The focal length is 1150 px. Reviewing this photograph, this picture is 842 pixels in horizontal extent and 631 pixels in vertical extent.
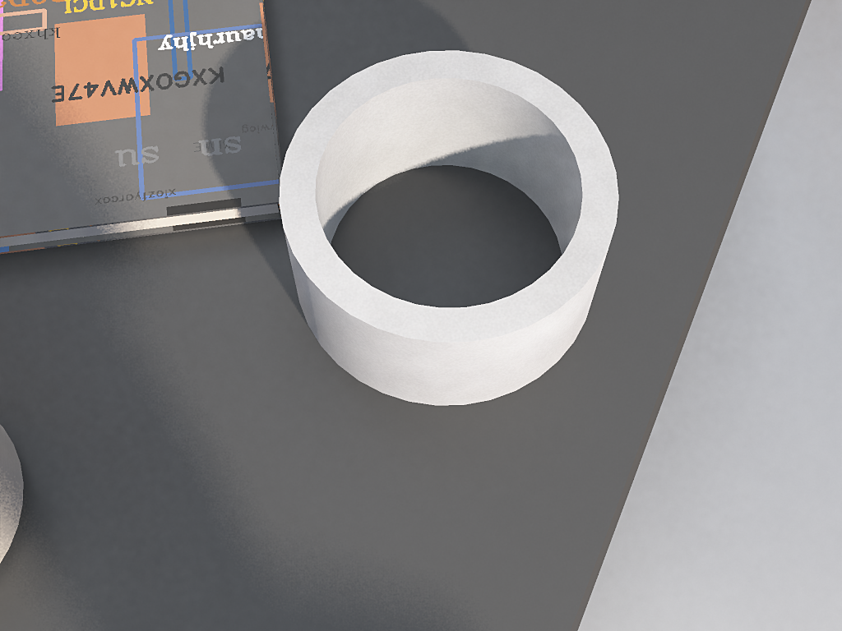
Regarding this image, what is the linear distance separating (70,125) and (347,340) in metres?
0.127

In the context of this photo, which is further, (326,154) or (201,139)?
(201,139)

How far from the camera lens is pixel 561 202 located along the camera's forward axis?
0.357 m

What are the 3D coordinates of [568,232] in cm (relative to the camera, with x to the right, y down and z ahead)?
(4.6, -2.6, 35.5)

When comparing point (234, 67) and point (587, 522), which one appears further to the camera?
point (234, 67)

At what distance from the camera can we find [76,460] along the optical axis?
34.2 centimetres

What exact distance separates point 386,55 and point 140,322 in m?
0.129

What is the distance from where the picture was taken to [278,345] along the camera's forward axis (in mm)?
357

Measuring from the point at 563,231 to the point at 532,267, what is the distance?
0.63 inches

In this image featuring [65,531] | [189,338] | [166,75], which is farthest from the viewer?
[166,75]

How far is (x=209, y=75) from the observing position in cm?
38.6

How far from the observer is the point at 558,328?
12.81 inches

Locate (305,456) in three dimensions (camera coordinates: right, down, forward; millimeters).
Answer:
(-34, 42, 342)

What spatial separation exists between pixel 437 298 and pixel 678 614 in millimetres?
653

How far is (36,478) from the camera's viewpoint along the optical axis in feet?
1.113

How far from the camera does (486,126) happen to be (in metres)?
0.361

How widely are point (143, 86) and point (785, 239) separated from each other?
821 millimetres

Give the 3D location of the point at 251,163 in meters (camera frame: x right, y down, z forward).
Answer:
(-0.055, -0.049, 0.372)

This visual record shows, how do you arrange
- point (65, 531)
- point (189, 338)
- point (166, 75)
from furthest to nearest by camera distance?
point (166, 75) > point (189, 338) > point (65, 531)

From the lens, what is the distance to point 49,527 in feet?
1.092

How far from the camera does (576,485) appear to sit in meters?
0.339
